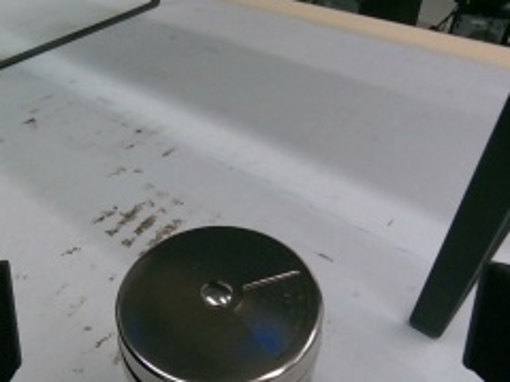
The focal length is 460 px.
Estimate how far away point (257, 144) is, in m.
0.269
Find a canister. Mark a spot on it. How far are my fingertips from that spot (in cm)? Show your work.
Where the fingertips would meet: pixel (234, 284), depth: about 11.2 cm
Canister: pixel (220, 355), depth: about 8.0 cm
Forward = object depth - fingertip depth = 8.0 - 11.2 = -3.2 cm
Right of the fingertips: about -0.5 cm
Down from the fingertips: about 1.0 cm
Distance = sqrt(forward^2 + right^2 + down^2) = sqrt((-3.2)^2 + (-0.5)^2 + 1.0^2) = 3.4 cm
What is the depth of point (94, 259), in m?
0.210
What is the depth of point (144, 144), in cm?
27.6
